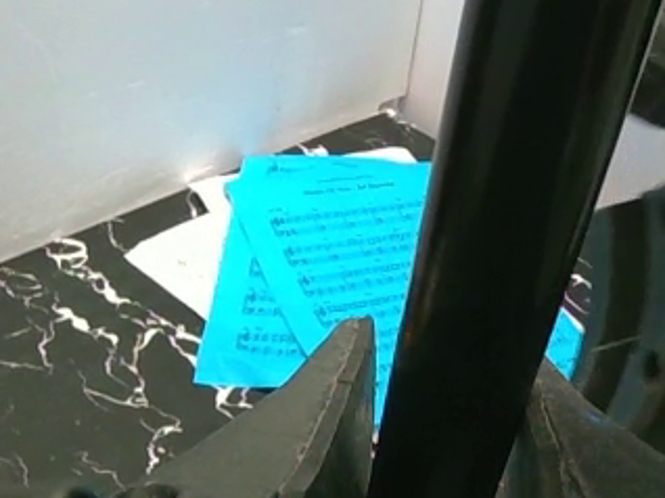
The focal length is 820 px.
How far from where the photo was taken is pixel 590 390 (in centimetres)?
19.9

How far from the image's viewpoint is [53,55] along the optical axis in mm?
591

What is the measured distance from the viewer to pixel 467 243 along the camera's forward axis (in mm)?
91

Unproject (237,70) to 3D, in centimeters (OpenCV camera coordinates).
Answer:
(-7.9, -15.2, 71.6)

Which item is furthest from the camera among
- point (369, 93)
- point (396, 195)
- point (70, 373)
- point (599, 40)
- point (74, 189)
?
point (369, 93)

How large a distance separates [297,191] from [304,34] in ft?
0.47

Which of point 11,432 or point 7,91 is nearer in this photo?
point 11,432

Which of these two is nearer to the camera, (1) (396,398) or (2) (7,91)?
(1) (396,398)

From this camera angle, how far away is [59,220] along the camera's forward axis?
65.7 cm

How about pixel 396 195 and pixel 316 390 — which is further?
pixel 396 195

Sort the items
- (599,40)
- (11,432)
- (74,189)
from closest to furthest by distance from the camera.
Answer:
1. (599,40)
2. (11,432)
3. (74,189)

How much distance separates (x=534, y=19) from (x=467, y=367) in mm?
43

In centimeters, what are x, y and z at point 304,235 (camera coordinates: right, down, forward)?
(-2.1, -1.1, 68.2)

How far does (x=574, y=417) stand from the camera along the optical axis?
9.6cm

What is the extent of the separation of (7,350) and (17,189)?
0.12 m

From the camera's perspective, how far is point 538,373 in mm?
114

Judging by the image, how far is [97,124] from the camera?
64.3 cm

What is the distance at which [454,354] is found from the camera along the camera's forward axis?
98 mm

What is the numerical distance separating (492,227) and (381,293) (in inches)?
21.56

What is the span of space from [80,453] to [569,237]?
462 millimetres

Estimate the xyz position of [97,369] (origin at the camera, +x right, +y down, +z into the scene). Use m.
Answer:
(-0.149, 0.078, 0.554)

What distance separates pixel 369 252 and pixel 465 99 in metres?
0.59

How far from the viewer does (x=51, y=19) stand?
577 millimetres
